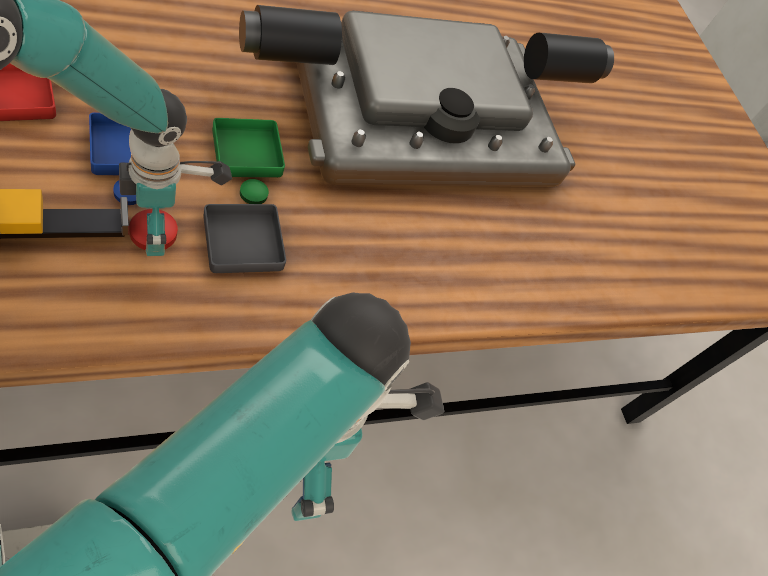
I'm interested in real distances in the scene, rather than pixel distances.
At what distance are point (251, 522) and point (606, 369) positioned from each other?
198.9cm

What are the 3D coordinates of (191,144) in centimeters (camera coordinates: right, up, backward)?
(-33.2, 24.8, -124.9)

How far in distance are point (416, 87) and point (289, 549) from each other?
1076 mm

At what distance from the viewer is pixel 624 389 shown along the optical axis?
74.55 inches

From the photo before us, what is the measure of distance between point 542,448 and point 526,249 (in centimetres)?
86.6

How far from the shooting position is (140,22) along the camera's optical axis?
1367mm

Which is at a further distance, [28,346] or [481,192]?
[481,192]

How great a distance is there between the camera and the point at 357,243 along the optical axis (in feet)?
4.067

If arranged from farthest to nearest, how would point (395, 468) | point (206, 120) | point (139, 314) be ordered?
point (395, 468)
point (206, 120)
point (139, 314)

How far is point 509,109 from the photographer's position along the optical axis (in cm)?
135.8

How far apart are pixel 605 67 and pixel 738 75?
1.912 meters

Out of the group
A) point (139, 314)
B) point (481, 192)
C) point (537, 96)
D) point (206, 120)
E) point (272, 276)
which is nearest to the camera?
point (139, 314)

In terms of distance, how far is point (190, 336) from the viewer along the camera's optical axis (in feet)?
3.484

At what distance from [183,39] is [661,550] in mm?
1736

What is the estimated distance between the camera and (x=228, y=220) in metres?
1.185

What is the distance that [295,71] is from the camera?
4.651 feet

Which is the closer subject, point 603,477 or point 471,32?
point 471,32

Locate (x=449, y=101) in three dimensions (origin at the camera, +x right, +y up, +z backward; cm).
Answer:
(11.8, 33.7, -130.5)

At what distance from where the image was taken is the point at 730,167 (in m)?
1.662

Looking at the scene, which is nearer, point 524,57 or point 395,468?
point 524,57

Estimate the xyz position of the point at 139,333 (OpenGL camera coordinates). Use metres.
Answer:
(-0.352, -0.066, -1.042)

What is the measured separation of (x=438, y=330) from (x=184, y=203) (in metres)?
0.465

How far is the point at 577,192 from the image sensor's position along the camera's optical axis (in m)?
1.468
